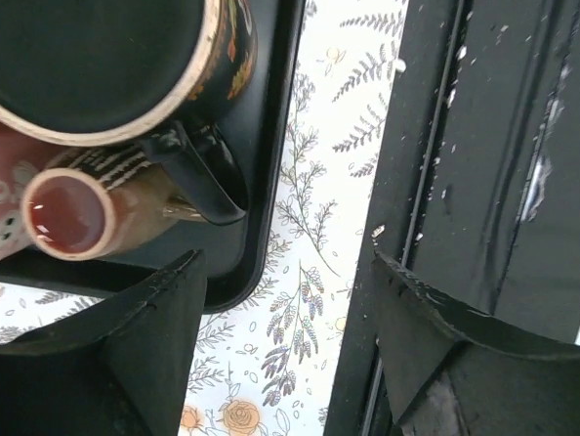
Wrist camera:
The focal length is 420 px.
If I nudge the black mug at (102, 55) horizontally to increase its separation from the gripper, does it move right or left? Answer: left
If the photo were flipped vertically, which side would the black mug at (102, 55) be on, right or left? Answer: left
